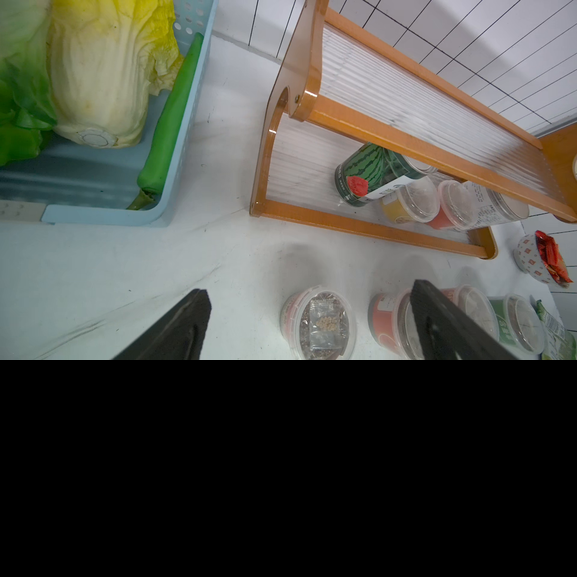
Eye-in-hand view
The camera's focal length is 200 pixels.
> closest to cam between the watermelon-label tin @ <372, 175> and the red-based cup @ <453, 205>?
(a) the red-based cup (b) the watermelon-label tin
(b)
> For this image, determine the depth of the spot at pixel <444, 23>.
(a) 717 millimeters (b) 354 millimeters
(b)
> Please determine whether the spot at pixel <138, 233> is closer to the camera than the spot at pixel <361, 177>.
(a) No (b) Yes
(b)
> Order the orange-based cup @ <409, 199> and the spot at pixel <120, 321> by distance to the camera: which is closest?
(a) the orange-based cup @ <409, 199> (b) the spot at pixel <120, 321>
(b)
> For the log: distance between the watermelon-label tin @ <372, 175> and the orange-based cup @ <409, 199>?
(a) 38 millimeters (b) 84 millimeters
(b)
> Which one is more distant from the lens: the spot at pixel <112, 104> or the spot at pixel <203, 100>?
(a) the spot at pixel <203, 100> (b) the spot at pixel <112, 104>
(a)
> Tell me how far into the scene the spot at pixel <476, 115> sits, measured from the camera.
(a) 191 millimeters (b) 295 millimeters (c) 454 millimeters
(b)
